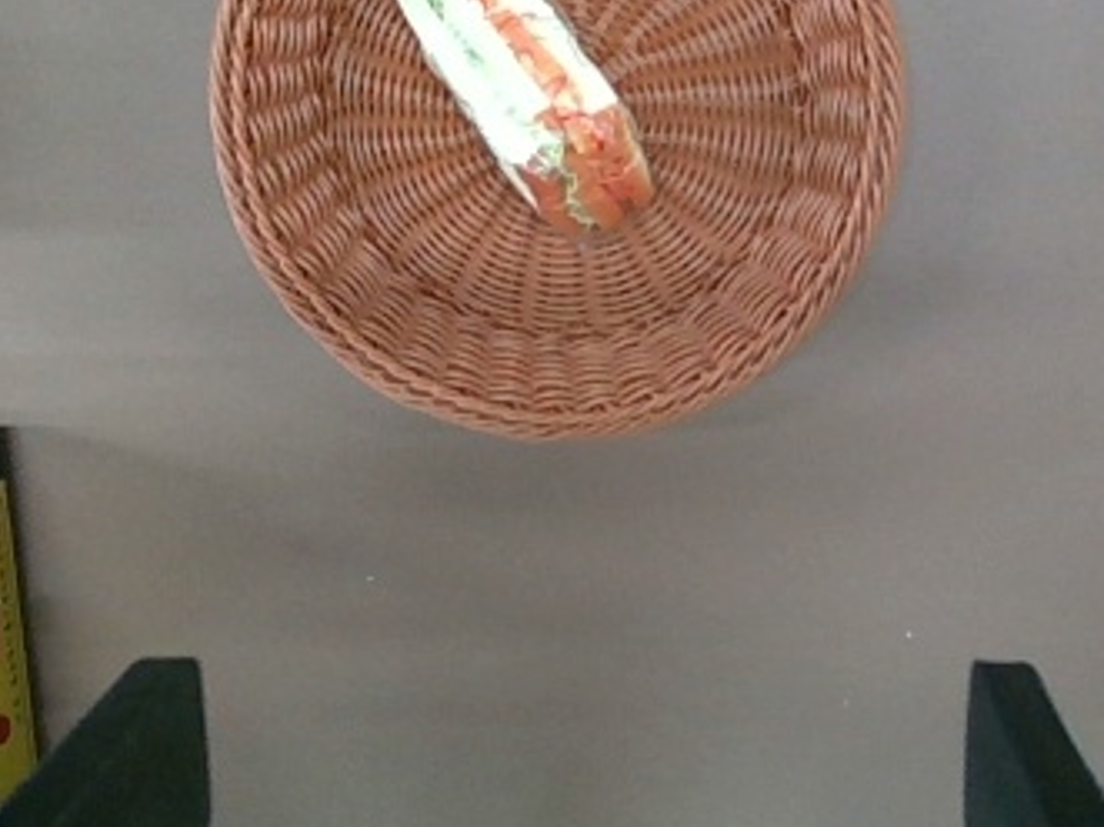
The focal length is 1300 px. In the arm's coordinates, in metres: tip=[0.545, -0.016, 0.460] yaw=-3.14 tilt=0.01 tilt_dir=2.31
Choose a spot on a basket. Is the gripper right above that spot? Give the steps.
Basket: pixel (335, 268)
Going straight down, the gripper lands at: (653, 214)
Gap right in the picture ~ -0.141 m
Gap up in the picture ~ -0.020 m
Picture right, in the arm's axes = (cos(yaw), sin(yaw)) = (cos(-3.14), sin(-3.14)) = (-1.000, -0.002)
Picture up, in the arm's axes = (-sin(yaw), cos(yaw)) = (0.002, -1.000)
Move = gap right * picture right + gap up * picture up = -0.141 * (-1.000, -0.002) + (-0.020) * (0.002, -1.000) = (0.141, 0.020) m
Goal = tip + move = (0.545, -0.016) + (0.141, 0.020) = (0.686, 0.004) m
Distance to move = sqrt(0.141**2 + 0.020**2) = 0.142 m
Lined up (within 0.02 m)? 0.142 >= 0.02, so no
